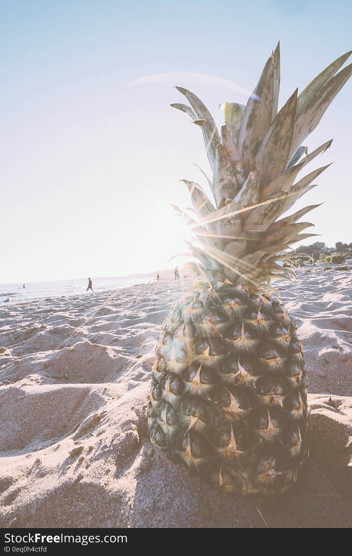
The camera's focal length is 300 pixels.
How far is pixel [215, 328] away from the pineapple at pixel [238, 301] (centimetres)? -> about 2.4 cm
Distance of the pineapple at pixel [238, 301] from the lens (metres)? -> about 0.201 m
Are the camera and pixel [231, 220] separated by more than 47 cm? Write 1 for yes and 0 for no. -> 0
